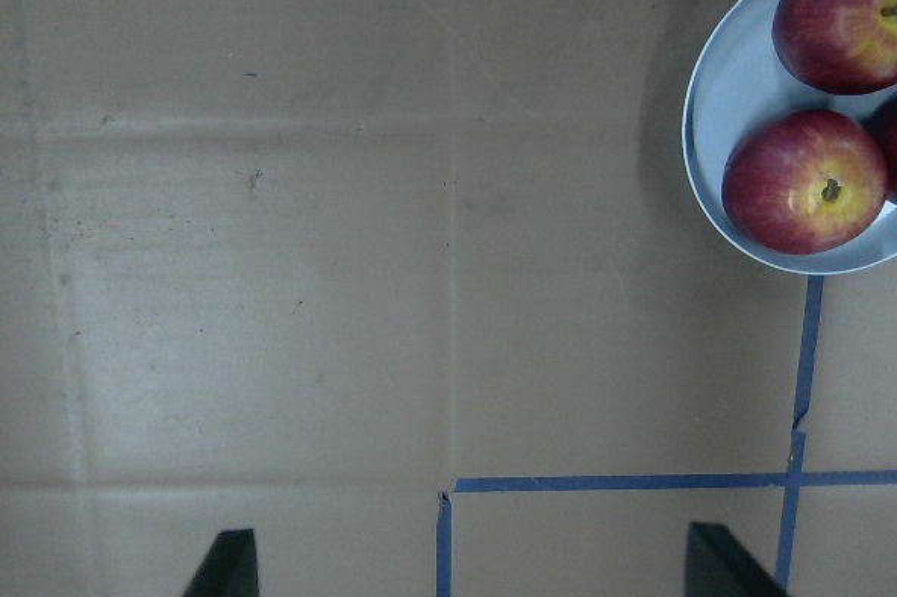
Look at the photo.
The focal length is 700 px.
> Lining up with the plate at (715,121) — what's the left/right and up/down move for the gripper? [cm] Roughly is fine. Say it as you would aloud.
right: seventeen centimetres, up: thirteen centimetres
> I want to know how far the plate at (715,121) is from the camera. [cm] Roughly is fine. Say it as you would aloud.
forty-two centimetres
